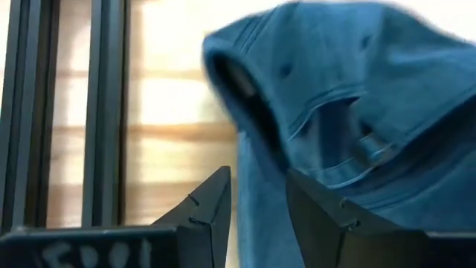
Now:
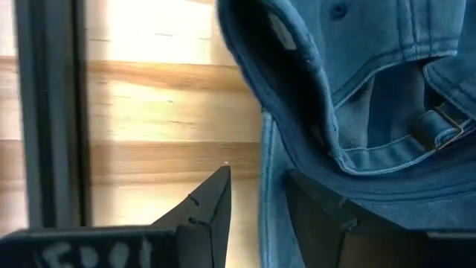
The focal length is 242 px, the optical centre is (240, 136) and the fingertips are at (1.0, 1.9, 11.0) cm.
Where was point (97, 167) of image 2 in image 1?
[130, 203]
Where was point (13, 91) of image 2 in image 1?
[80, 151]
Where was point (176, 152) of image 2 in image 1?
[182, 190]
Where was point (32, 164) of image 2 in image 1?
[87, 196]
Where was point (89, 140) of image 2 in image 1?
[126, 182]
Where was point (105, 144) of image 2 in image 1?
[135, 185]
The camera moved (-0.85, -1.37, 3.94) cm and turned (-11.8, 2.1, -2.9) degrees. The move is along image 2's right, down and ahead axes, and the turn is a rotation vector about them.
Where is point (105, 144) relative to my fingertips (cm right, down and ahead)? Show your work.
In image 1: (135, 185)
Lens distortion: small
Corrected for the turn = (135, 185) rotated by (11.8, -2.1, 2.9) degrees = (125, 129)
Parallax in x = 125 - 105 = 20 px
Pixels from centre = 125 - 240 = -115 px
Depth = (focal length × move right - pixels from centre × move ahead) / parallax = (242 × (-0.85) - (-115) × 3.94) / 20 = (-205.7 - (-453.1)) / 20 = 247.4 / 20 = 12.4 cm
Right of the camera = (x - centre x) × depth / focal length = (105 - 240) × 12.4 / 242 = -6.9 cm
Down from the camera = (y - centre y) × depth / focal length = (144 - 136) × 12.4 / 242 = 0.4 cm
Offset = (right, down, depth) - fingertips = (-6.9, 0.4, 12.4) - (1.0, 1.9, 11.0) = (-7.9, -1.5, 1.4) cm
Would closing now pinch that exact spot? no
